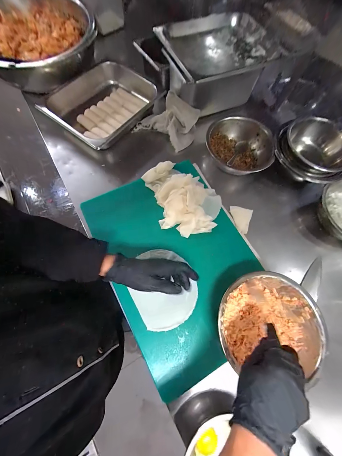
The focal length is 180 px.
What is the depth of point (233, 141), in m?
0.55
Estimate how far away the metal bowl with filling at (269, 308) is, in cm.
39.1
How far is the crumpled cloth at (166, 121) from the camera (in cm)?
61.3
